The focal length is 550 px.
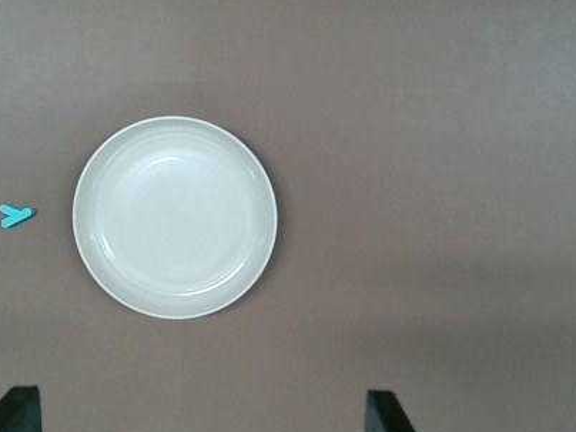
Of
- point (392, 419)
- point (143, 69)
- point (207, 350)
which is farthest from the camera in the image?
point (207, 350)

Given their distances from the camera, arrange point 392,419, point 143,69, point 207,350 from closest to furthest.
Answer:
point 392,419 < point 143,69 < point 207,350

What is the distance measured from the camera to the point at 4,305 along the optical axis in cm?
55.5

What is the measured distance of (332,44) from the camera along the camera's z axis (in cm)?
53.5

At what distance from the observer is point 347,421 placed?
58.9cm

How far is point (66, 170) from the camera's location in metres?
0.54

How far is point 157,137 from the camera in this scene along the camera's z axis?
1.724ft

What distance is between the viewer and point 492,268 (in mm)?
574

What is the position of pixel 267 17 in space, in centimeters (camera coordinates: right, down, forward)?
(-2.0, -19.2, 52.8)

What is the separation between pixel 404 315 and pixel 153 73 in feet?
1.15

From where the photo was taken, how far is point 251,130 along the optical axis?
0.54 m

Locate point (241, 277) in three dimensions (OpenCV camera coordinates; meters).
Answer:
(-0.047, 0.060, 0.546)

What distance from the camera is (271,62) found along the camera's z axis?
53.4cm

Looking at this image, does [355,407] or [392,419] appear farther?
[355,407]

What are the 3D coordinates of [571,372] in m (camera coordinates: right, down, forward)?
(0.290, 0.161, 0.593)

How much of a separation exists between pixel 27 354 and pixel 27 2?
360 millimetres

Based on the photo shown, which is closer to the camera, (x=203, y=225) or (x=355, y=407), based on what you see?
(x=203, y=225)

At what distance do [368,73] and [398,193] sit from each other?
0.12 m

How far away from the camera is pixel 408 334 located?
57.9 cm

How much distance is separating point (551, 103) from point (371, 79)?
0.582ft

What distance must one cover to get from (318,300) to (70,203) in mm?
271

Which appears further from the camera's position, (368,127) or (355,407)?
(355,407)

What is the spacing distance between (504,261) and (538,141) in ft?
0.40
